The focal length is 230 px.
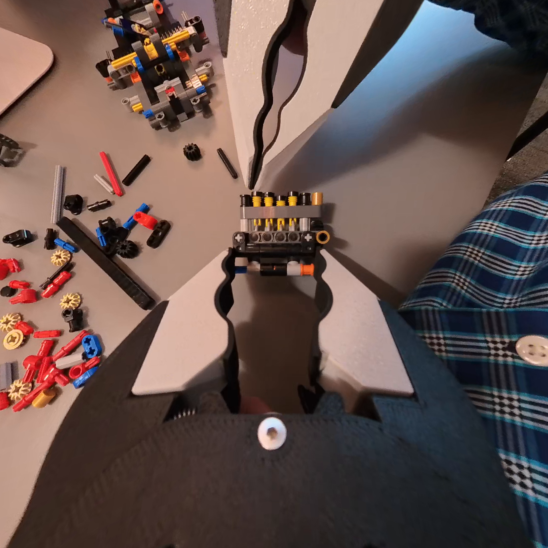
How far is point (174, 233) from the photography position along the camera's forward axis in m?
0.175

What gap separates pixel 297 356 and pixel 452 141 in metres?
0.210

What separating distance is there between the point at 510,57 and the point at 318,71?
24.3 centimetres

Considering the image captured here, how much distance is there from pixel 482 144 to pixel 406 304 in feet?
0.561

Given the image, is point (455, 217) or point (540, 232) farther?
point (455, 217)

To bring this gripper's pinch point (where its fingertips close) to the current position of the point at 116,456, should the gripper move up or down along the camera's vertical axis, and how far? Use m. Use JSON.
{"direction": "down", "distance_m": 0.054}

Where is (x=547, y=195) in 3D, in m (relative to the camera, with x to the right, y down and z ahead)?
(0.142, -0.041, 0.120)

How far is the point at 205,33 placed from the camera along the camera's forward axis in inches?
8.50

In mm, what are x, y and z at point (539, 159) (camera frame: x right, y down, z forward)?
(1184, -510, 1026)

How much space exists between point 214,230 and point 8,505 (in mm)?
199

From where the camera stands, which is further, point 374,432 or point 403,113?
point 403,113

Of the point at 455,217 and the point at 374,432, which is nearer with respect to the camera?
the point at 374,432

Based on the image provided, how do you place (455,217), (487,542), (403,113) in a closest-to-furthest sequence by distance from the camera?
(487,542) < (455,217) < (403,113)

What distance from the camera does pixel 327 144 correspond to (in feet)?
0.630

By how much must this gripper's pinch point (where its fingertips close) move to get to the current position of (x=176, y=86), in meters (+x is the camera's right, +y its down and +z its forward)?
(-0.086, -0.152, 0.053)

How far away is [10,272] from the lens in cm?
17.0

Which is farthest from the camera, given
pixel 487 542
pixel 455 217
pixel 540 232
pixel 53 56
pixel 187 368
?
pixel 53 56

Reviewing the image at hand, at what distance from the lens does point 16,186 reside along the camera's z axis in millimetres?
192

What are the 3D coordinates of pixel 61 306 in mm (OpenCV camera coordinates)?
(-146, 22, 158)

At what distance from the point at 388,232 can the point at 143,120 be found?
0.233 meters

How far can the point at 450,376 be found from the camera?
2.53 inches

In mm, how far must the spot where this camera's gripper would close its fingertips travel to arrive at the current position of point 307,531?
128

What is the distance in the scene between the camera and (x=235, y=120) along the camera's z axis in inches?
5.03

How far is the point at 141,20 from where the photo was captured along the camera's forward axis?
0.811 feet

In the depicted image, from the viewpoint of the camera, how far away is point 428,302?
107mm

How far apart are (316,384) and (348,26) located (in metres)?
0.174

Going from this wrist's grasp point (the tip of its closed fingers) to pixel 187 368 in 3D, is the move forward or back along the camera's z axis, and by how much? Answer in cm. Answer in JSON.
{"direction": "back", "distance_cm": 8.5}
